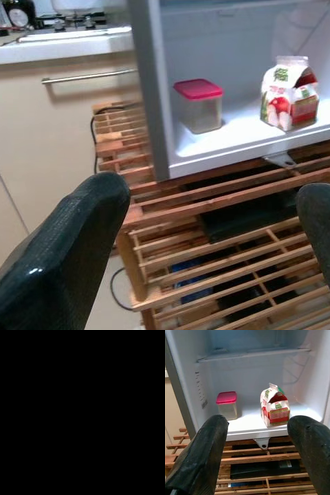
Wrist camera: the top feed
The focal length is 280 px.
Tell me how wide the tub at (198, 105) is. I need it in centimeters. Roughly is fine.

7

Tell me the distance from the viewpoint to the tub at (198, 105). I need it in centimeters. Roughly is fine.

43

